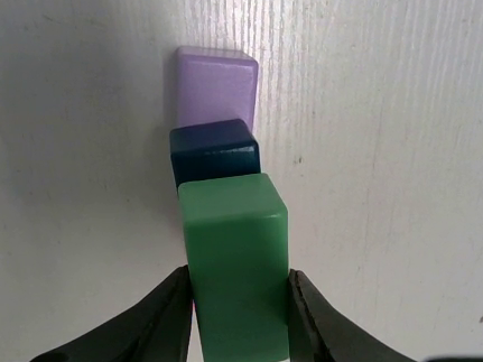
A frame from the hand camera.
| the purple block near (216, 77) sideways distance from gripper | 0.010 m left. |
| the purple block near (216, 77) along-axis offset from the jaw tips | 0.067 m. |
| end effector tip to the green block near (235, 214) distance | 0.032 m. |
